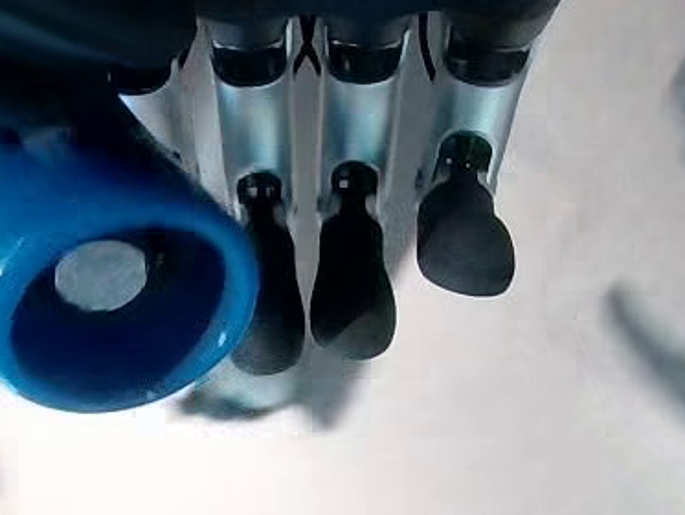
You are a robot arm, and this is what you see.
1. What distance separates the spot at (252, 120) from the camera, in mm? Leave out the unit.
129
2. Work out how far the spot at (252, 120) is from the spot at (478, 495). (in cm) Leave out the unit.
47
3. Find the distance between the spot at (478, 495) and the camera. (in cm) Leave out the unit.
50
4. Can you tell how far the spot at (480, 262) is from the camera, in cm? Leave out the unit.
12
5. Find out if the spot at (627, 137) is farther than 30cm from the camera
Yes
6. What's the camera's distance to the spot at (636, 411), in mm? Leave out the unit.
441
